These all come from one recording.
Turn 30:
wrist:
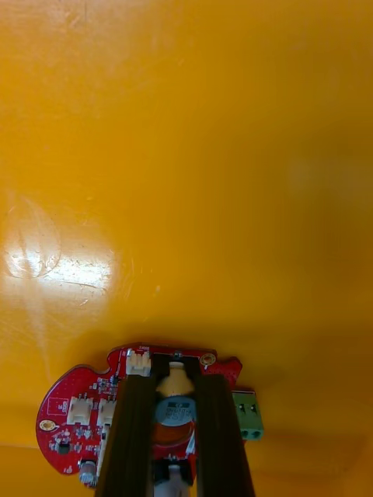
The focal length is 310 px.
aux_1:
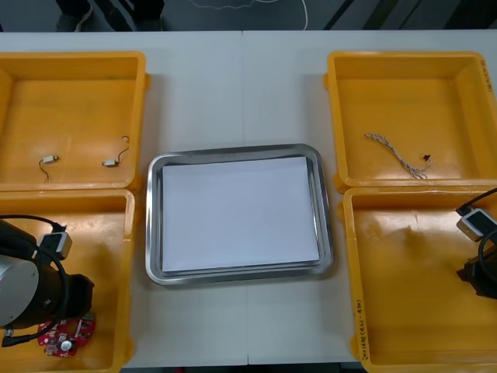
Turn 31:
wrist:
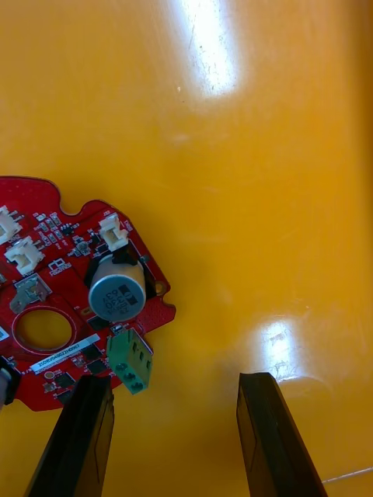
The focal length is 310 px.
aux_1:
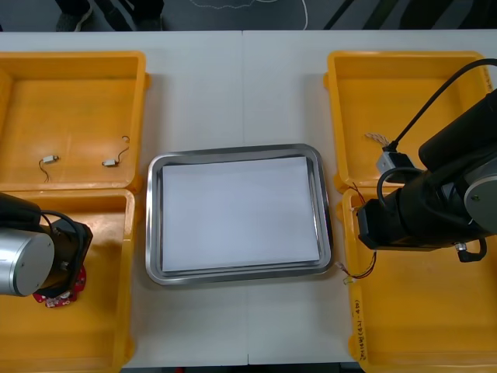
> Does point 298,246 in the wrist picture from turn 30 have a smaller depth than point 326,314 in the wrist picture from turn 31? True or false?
True
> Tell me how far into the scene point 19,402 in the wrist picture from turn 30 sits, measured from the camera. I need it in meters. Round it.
0.14
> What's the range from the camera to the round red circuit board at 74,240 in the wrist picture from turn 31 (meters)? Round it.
0.09
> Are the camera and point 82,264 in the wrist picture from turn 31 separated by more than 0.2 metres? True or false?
False
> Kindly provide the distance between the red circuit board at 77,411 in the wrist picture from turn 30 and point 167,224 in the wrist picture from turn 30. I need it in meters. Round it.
0.08
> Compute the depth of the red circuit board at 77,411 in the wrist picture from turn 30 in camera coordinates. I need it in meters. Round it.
0.11
